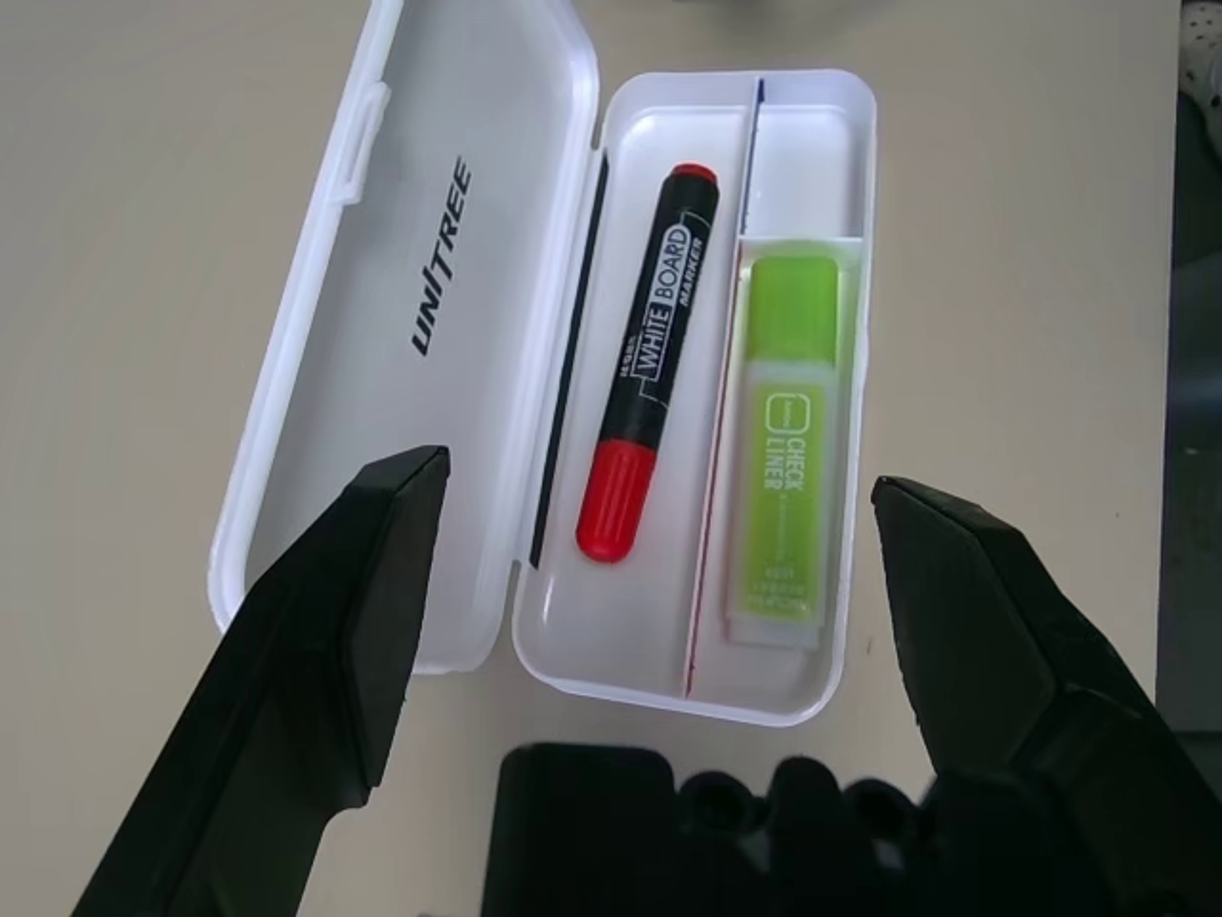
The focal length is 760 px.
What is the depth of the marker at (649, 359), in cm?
23.4
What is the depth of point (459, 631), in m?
0.193
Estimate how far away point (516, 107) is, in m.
0.220
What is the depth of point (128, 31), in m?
0.338
